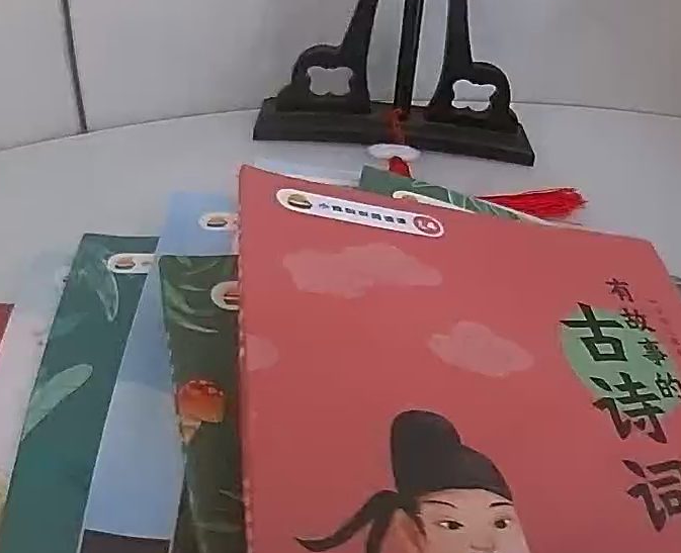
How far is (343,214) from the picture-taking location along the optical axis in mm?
195

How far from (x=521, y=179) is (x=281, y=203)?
186mm

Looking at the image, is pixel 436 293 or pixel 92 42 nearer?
pixel 436 293

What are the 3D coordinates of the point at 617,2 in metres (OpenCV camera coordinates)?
(0.184, -0.199, 0.371)

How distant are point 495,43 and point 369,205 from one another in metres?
0.24

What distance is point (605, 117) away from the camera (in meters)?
0.42

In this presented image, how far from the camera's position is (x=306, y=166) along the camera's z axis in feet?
1.06

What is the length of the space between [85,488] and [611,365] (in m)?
0.16

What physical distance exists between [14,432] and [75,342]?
0.04m

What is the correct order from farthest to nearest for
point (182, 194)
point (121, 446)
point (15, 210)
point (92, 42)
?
point (92, 42), point (15, 210), point (182, 194), point (121, 446)

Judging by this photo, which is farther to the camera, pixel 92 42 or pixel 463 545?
pixel 92 42

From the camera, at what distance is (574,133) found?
387 millimetres

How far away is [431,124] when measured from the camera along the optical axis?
34.1 centimetres

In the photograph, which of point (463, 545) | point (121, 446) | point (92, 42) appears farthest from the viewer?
point (92, 42)

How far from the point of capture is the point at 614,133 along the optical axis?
398mm

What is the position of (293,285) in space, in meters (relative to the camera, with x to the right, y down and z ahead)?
(-0.012, 0.002, 0.164)

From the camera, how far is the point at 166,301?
173 millimetres

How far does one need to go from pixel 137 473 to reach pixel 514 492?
9.9 cm

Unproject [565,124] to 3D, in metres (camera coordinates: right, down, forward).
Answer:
(0.149, -0.108, 0.396)

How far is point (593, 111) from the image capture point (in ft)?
1.38

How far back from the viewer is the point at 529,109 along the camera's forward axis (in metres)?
0.41

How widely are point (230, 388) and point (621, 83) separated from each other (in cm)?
39.4

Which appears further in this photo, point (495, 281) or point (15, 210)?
point (15, 210)
